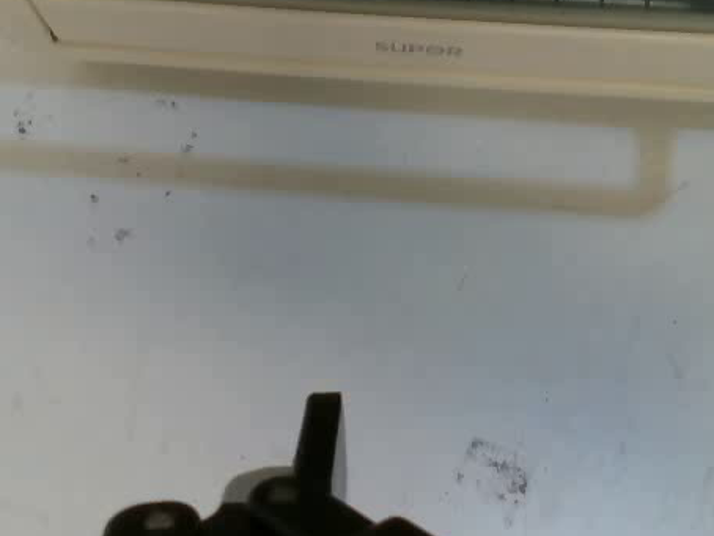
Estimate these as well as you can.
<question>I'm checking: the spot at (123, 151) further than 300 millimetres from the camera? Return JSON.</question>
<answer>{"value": true}</answer>
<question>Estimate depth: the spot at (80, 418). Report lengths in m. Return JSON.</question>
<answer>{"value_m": 0.475}</answer>
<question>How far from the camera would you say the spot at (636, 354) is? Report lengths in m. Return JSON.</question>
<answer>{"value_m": 0.474}</answer>
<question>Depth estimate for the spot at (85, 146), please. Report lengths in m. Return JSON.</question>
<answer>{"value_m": 0.531}</answer>
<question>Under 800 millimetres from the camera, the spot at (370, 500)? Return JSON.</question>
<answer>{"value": true}</answer>
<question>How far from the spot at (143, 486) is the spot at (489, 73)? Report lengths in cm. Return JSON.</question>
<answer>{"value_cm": 26.8}</answer>
